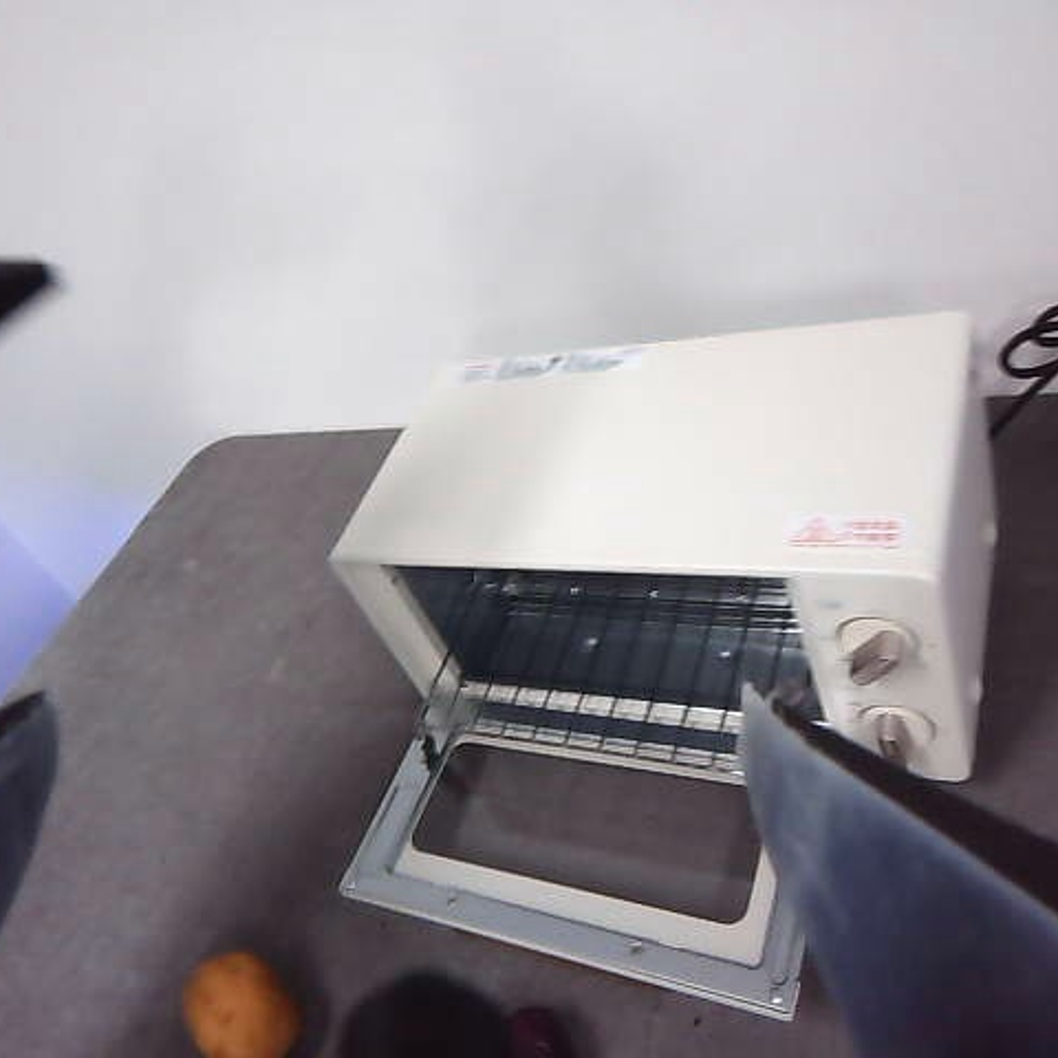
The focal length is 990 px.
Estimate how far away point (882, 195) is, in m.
0.710
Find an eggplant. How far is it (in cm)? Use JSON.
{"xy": [422, 1023], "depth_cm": 61.2}
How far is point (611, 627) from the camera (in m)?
0.721
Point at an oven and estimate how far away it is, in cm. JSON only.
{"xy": [684, 474], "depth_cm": 56.9}
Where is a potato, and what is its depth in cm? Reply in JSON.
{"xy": [243, 1010], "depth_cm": 61.8}
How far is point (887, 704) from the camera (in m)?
0.534
